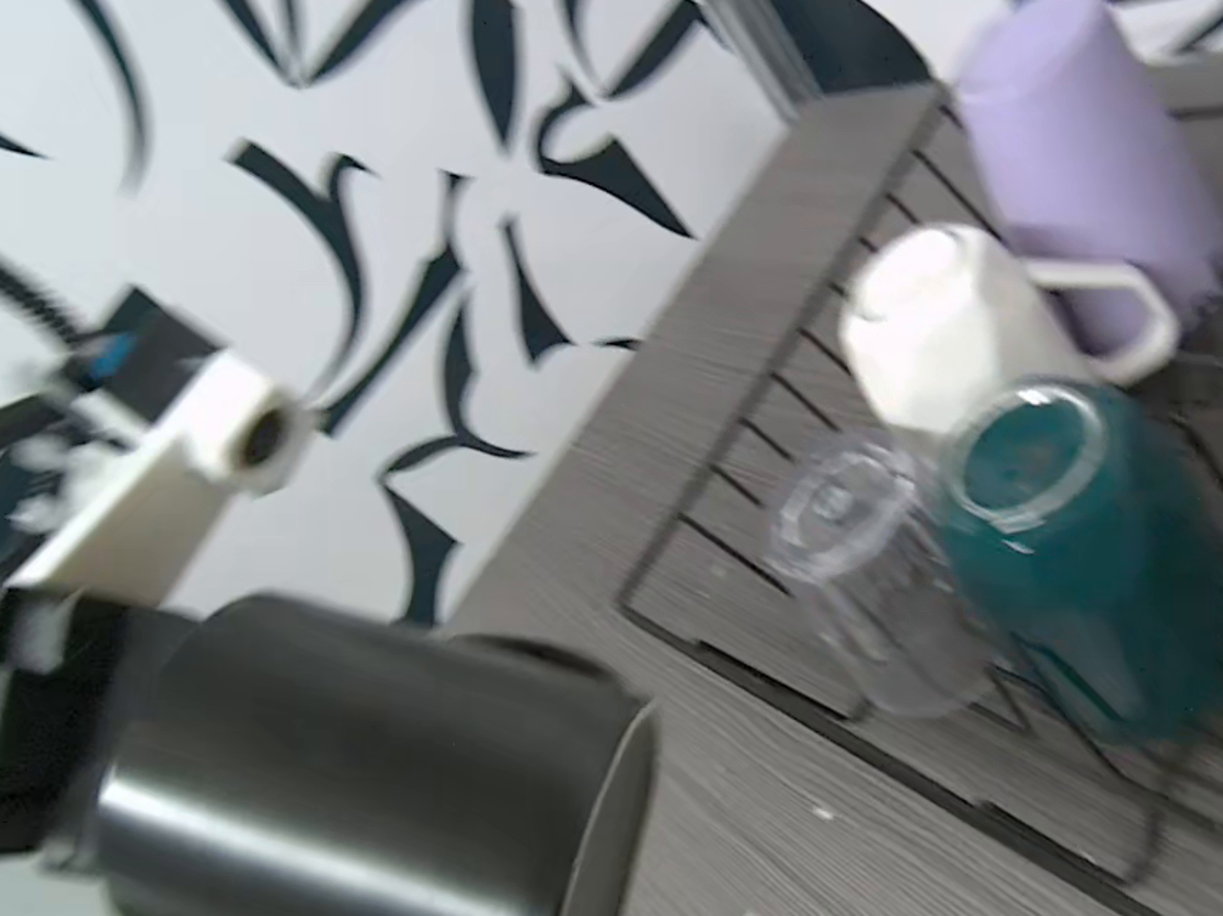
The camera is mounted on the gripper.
Across, is the teal mug near (1094, 566) bigger than 0.1 m?
a) Yes
b) No
b)
wondering how long the teal mug near (1094, 566) is
a) 0.124 m
b) 0.088 m
a)
What's the depth of the plain white mug near (951, 328) in this frame?
a) 0.598 m
b) 1.022 m
c) 0.350 m
d) 1.746 m
c)
